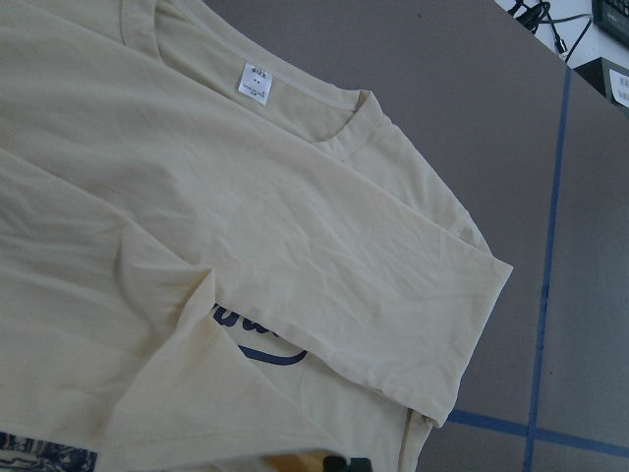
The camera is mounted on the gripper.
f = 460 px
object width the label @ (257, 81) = 19 millimeters
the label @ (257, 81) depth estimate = 304 millimeters
